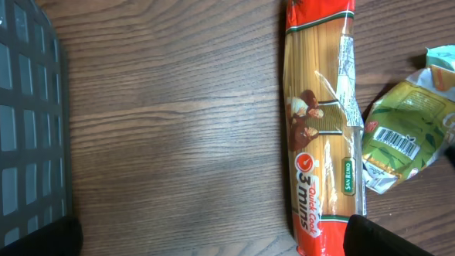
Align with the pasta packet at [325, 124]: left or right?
Measured against the claw, the pasta packet at [325, 124] lies right.

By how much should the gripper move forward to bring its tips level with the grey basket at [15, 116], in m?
Depth-wise, along the approach, the grey basket at [15, 116] lies in front of the fingers by 0.066 metres.

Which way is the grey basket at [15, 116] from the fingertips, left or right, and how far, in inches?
The horizontal offset in the image from the tool tip to the grey basket at [15, 116] is 4.5 inches left.

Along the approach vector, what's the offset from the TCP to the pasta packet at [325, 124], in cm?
In the gripper's forward direction, the gap from the tips to the pasta packet at [325, 124] measures 13.5 centimetres.

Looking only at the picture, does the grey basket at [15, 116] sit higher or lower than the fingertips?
In the picture, the grey basket at [15, 116] appears higher than the fingertips.

